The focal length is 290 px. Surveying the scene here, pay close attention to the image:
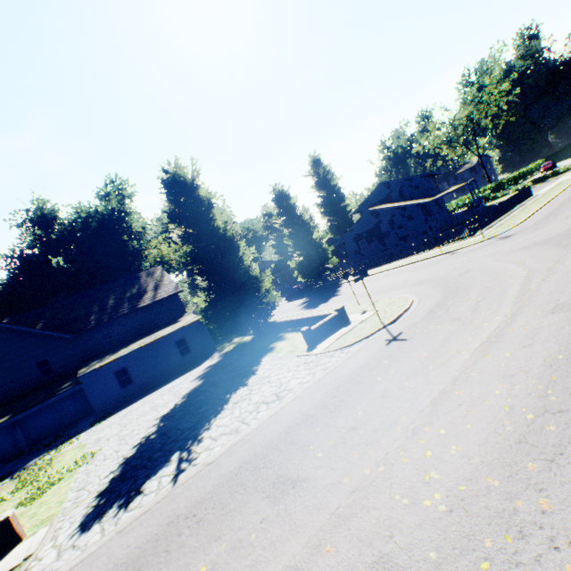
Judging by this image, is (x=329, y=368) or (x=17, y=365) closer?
(x=329, y=368)

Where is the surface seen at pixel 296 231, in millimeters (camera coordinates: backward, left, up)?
(-39375, -1538, 7444)

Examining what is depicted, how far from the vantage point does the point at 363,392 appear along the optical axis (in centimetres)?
793

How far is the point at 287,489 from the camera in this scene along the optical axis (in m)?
5.70

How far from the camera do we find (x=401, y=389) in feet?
23.7

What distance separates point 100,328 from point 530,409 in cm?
3104

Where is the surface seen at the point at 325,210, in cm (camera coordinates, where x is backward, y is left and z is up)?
(-6656, -926, 1758)

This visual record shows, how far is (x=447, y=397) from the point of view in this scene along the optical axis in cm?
618

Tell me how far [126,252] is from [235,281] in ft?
86.5

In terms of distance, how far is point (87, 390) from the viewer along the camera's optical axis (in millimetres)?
21734

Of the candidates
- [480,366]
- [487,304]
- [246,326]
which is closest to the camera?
[480,366]

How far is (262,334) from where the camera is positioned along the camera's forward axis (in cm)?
2359

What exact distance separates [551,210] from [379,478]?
24.2m

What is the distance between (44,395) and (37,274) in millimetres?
28986

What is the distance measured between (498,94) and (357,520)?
74.7 m

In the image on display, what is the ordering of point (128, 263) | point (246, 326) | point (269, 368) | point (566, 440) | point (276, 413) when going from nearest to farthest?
point (566, 440)
point (276, 413)
point (269, 368)
point (246, 326)
point (128, 263)

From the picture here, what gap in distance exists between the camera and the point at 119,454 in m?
12.0

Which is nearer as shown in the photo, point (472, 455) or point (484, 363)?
point (472, 455)

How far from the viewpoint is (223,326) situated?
21.4 metres

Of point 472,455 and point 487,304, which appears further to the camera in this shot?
point 487,304

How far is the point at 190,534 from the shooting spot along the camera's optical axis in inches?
224

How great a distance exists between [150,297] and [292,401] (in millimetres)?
25277

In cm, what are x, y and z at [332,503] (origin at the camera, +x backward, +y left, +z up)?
(-491, -81, -375)
